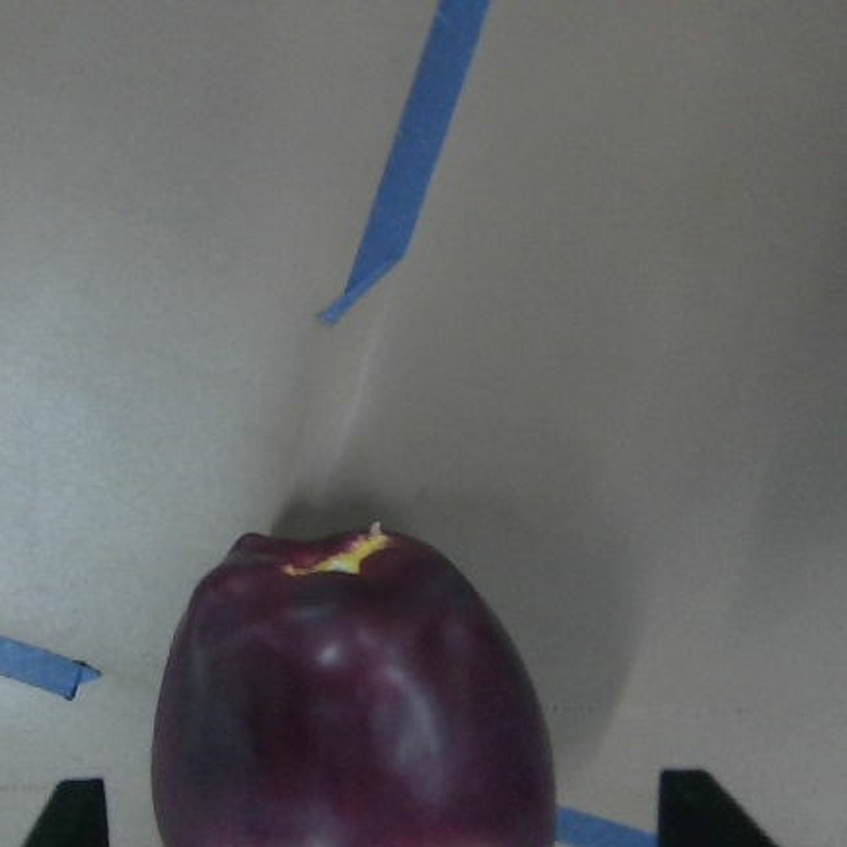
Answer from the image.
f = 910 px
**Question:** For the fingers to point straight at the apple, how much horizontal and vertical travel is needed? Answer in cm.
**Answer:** left by 0.4 cm, then up by 1.0 cm

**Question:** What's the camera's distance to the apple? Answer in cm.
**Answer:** 15.4 cm

